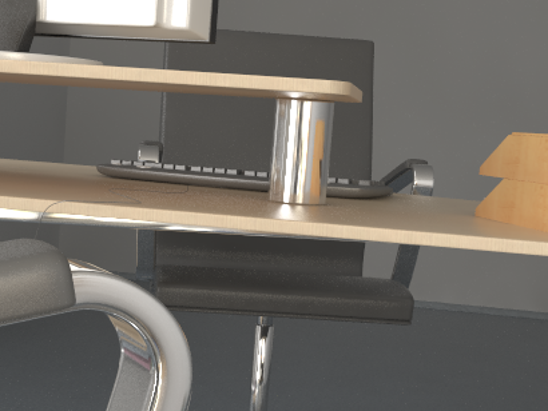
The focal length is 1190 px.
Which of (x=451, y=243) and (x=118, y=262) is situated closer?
(x=451, y=243)

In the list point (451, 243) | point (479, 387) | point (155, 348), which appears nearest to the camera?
point (155, 348)

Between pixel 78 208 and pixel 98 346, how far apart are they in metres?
2.94

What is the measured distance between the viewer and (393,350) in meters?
4.63

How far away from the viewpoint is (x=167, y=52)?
2719 millimetres

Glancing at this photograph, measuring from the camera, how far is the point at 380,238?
4.33ft

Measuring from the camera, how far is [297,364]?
4.19 meters

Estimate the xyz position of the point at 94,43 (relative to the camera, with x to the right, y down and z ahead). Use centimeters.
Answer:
(-91, -82, 601)

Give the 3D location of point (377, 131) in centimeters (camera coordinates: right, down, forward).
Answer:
(50, -36, 587)

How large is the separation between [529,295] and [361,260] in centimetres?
328

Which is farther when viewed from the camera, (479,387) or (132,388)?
(479,387)

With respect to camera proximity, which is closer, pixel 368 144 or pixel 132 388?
pixel 132 388

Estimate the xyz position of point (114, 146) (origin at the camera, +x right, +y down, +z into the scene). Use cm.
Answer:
(-82, -30, 603)

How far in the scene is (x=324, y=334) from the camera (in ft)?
16.0

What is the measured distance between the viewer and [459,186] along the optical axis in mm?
5838

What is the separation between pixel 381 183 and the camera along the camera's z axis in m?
1.94

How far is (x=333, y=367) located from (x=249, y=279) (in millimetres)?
2023

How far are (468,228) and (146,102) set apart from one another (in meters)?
4.71

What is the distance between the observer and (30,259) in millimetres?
398

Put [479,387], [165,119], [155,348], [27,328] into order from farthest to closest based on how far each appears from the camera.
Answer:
[27,328] > [479,387] > [165,119] > [155,348]

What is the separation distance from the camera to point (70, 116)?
19.8 ft

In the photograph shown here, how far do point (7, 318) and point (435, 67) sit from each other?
18.2 ft

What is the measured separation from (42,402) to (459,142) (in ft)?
10.0
